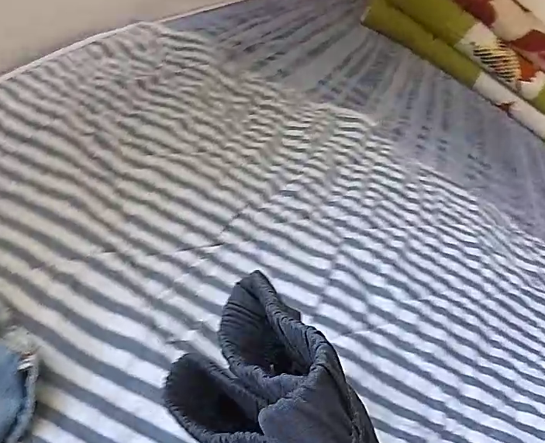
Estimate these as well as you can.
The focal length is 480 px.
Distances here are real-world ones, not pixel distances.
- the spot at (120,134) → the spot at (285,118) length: 7.8 inches.
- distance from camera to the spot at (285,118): 21.8 inches.
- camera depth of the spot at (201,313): 12.0 inches.
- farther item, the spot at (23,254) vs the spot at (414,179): The spot at (414,179).
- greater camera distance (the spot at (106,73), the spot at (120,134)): The spot at (106,73).
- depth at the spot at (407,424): 11.4 inches.
